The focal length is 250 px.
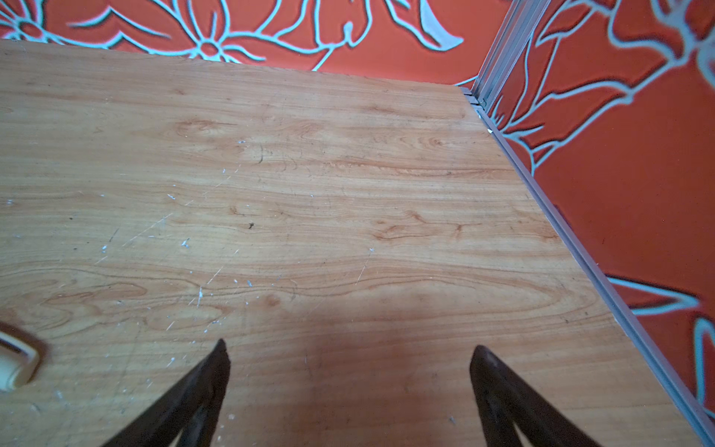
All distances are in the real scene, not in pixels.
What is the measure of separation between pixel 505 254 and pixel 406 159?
0.437 ft

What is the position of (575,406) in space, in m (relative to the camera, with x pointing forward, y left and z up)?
(0.155, -0.140, -0.110)

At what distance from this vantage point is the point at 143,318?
15.3cm

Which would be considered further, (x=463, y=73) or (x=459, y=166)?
(x=463, y=73)

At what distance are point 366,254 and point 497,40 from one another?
425mm

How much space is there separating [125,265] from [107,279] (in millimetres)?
11

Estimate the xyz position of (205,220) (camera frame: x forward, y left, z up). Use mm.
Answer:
(201, 116, -3)

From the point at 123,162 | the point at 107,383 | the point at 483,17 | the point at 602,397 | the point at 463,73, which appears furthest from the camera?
the point at 463,73

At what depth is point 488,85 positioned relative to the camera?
44.0 cm

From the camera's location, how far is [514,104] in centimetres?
40.7

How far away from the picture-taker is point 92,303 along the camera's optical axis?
154 mm

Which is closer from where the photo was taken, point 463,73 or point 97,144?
point 97,144

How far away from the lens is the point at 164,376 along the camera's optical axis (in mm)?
137

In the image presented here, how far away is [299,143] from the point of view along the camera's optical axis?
27.4 cm

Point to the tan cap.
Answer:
[13, 367]

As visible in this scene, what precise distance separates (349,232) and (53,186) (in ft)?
0.796

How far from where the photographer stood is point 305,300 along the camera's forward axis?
0.567 feet

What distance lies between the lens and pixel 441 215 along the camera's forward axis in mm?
237
